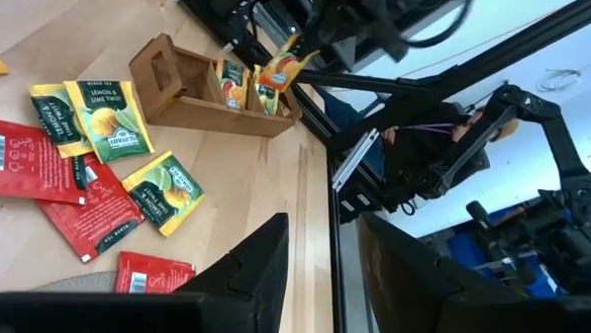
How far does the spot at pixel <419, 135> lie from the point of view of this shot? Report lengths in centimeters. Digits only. 131.4
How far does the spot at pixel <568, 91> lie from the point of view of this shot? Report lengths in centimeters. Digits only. 242.1
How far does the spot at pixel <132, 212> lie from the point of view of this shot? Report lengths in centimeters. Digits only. 28.5
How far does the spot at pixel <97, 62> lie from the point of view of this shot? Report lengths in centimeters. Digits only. 33.0
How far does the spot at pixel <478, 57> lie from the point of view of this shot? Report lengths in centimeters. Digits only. 55.9
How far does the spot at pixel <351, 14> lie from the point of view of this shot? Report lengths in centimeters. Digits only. 35.7
